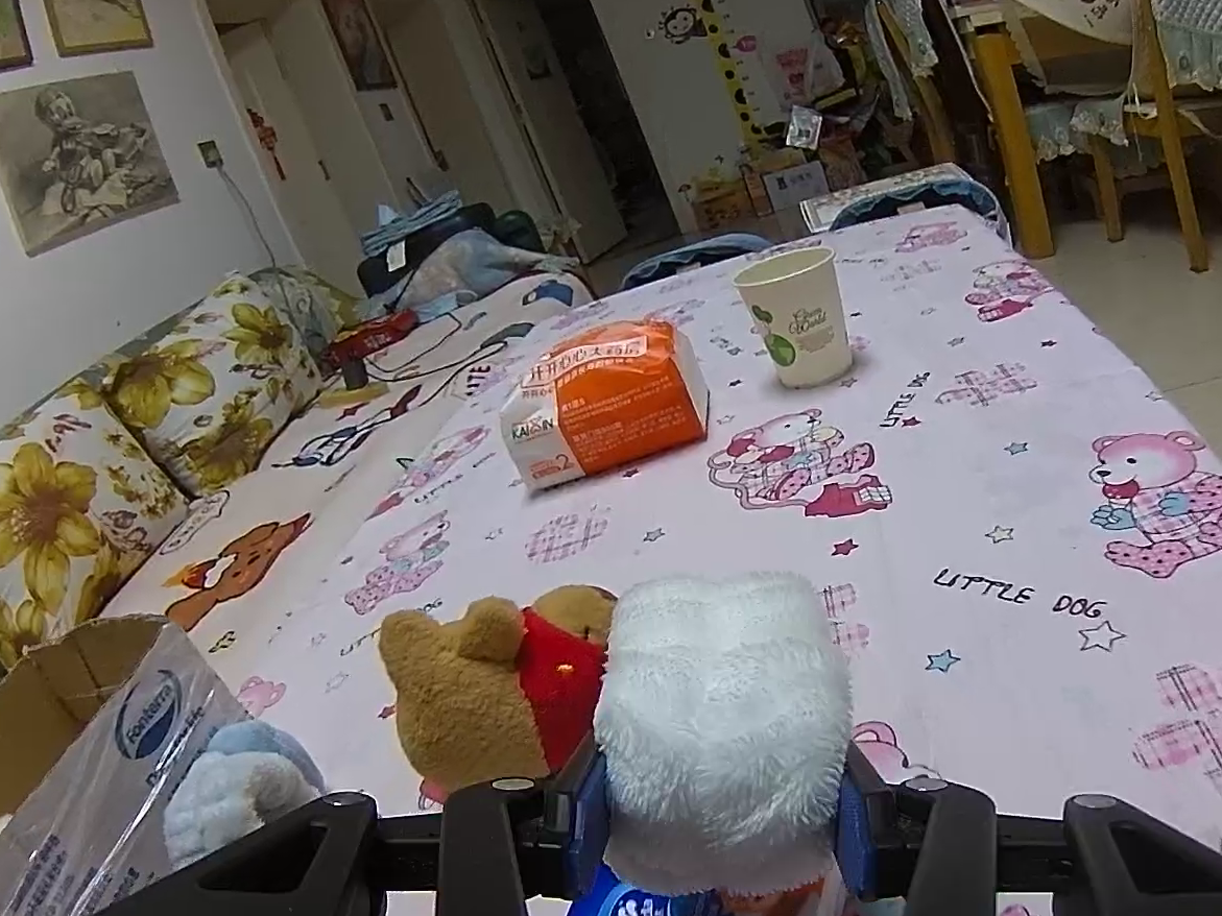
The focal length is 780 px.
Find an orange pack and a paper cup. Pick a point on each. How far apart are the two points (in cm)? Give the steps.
Orange pack: at (618, 393), depth: about 41.0 cm
Paper cup: at (792, 294), depth: about 40.9 cm
Offset in the image plane: about 11.0 cm
Depth offset = 41.0 - 40.9 = 0.1 cm
Total distance = sqrt(offset in the image plane^2 + depth offset^2) = sqrt(11.0^2 + 0.1^2) = 11.0 cm
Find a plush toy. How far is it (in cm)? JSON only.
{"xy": [253, 770], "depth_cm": 22.0}
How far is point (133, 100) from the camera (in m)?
1.17
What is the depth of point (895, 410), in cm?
38.3
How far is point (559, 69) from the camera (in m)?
3.65
